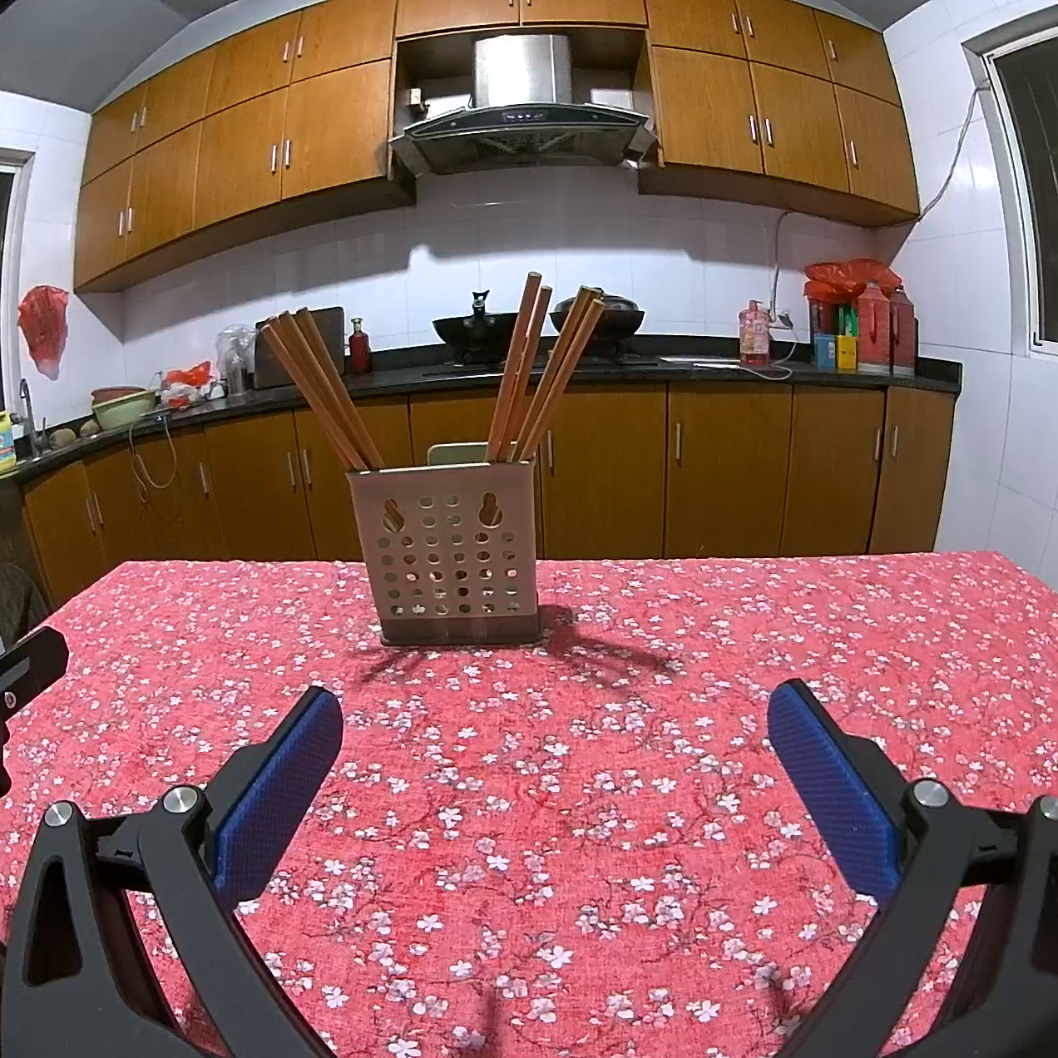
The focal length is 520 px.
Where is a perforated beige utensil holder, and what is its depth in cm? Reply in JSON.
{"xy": [443, 531], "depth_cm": 35.7}
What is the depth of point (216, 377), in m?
1.832
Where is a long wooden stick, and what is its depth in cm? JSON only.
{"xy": [499, 429], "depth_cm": 32.3}
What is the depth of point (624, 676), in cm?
35.1
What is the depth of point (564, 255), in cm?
179.6
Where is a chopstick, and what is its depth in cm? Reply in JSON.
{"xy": [273, 332], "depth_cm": 26.4}
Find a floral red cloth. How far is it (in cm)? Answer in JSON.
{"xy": [555, 857], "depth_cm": 21.3}
